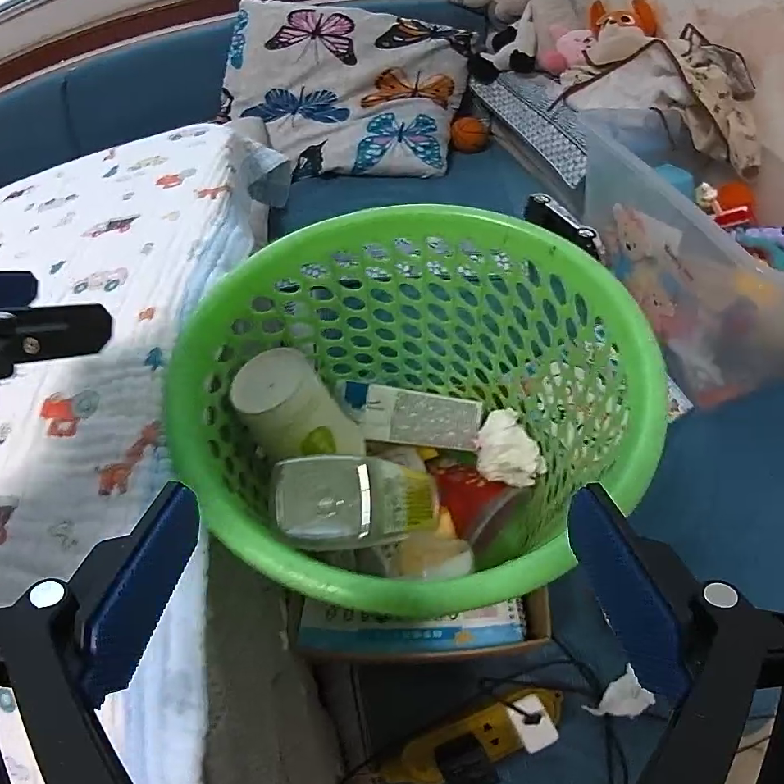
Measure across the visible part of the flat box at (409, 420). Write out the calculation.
Actual size ≈ 4.2 cm
Endpoints: (406, 446), (414, 391)
Apparent size = sqrt((414 - 406)^2 + (446 - 391)^2) = 56 px
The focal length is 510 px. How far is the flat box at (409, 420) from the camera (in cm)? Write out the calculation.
Depth = focal length * actual size / apparent size = 510 * 4.2 / 56 = 38.2 cm
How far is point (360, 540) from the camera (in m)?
0.214
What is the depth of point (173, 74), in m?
1.074
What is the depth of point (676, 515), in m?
0.464
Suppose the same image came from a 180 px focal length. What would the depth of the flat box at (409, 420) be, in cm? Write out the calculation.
Depth = focal length * actual size / apparent size = 180 * 4.2 / 56 = 13.5 cm
